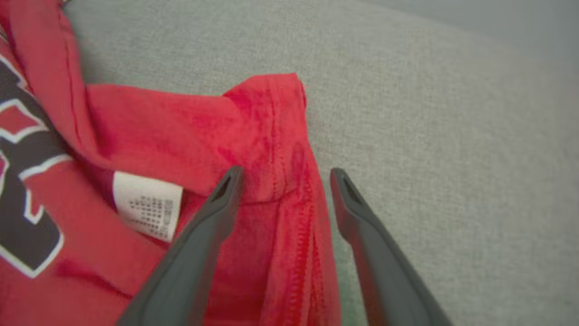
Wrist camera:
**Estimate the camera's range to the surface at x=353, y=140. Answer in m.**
0.131 m

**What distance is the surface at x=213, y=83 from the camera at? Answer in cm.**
13.9 cm

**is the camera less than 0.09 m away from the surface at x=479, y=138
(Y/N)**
N

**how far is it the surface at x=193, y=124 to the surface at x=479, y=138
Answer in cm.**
17.7 cm

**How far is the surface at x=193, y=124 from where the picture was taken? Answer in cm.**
11.5 cm

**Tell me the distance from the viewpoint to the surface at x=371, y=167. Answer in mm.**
124 mm

